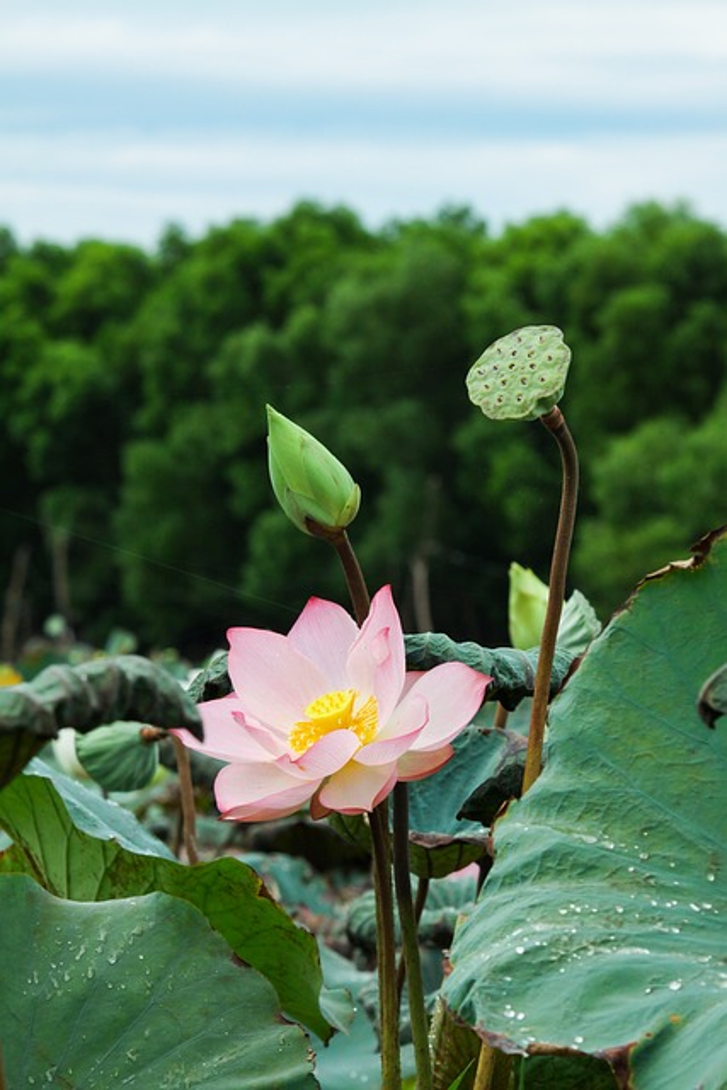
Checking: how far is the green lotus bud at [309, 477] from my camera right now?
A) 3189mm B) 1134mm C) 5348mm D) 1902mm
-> D) 1902mm
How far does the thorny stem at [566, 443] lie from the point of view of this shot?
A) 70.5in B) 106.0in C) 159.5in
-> A) 70.5in
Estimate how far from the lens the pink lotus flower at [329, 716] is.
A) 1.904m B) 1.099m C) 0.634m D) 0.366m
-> A) 1.904m
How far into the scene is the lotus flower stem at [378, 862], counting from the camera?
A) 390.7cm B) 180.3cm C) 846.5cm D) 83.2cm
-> B) 180.3cm
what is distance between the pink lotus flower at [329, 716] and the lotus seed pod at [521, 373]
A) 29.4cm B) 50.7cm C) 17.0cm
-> A) 29.4cm
